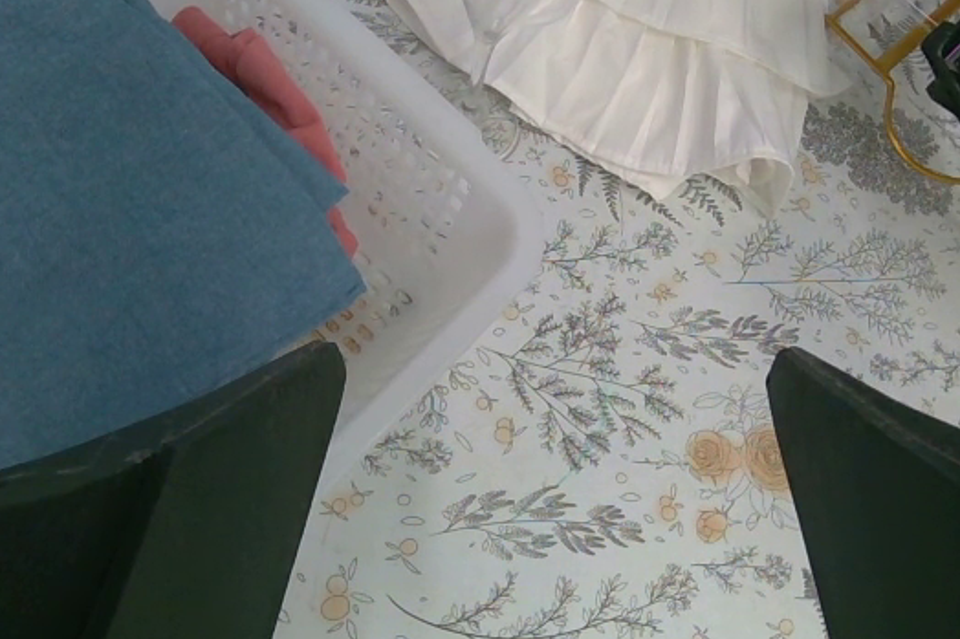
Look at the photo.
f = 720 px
**If you stood where the camera is, facing the same way, which way, left or right, would you turn your head to look straight at the red cloth @ (240, 57)?**
left

**With pixel columns counted from the left edge, is the red cloth @ (240, 57)'s column minus the centre column positive or negative?**
negative

